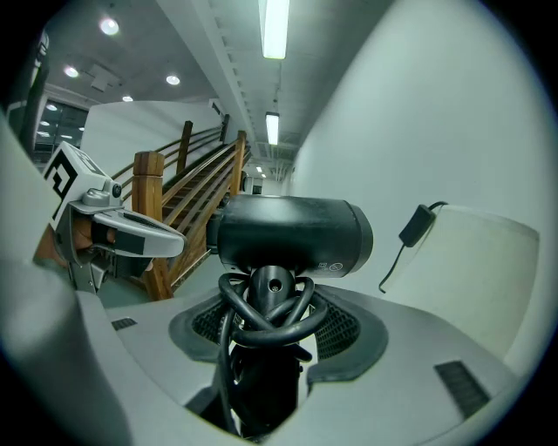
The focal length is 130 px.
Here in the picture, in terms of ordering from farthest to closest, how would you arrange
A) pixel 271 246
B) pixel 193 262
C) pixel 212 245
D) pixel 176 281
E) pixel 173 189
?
pixel 212 245 → pixel 193 262 → pixel 176 281 → pixel 173 189 → pixel 271 246

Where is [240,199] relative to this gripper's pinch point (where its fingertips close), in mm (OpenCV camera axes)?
(-25, -71, 1)

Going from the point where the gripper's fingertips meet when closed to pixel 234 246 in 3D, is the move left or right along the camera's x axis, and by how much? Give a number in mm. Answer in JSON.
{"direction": "left", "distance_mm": 26}

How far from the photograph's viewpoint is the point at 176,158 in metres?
2.341

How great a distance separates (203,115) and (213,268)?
159.53 inches

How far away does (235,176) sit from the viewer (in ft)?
8.375

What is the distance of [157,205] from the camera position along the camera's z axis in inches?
28.55

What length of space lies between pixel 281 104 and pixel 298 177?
1.315 meters

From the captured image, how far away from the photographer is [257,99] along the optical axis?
1630mm

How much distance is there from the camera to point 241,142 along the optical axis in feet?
7.959

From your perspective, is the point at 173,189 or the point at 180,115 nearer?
the point at 173,189

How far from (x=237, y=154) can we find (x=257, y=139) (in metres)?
1.057

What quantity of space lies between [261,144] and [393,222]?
142.92 inches

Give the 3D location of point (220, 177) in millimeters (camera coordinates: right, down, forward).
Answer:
(-869, -655, 1826)

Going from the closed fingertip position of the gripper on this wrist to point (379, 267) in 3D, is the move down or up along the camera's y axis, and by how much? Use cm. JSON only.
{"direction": "down", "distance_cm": 11.1}

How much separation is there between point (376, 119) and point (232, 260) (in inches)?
30.06

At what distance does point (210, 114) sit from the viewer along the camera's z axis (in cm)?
313.7

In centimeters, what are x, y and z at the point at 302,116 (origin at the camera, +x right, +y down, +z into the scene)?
(45.8, -189.2, 197.4)

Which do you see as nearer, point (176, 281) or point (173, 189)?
point (173, 189)

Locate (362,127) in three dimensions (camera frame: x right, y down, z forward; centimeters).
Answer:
(44.8, -49.4, 53.3)

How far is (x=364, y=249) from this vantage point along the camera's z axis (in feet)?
0.310

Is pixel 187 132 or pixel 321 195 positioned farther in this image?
pixel 187 132

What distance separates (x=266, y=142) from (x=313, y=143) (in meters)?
1.967

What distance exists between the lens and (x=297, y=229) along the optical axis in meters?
0.096

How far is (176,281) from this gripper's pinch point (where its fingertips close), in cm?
156.0

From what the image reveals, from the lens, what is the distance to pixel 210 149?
377.1 cm

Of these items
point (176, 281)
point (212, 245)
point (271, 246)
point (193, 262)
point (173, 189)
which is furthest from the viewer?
point (212, 245)
